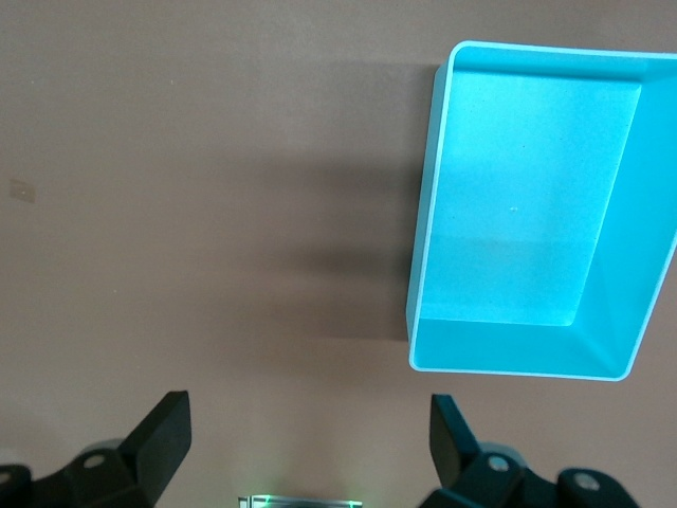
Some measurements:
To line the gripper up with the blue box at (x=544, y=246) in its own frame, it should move 10.3 in right and 1.3 in up.
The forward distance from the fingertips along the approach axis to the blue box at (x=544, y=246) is 13.2 in.
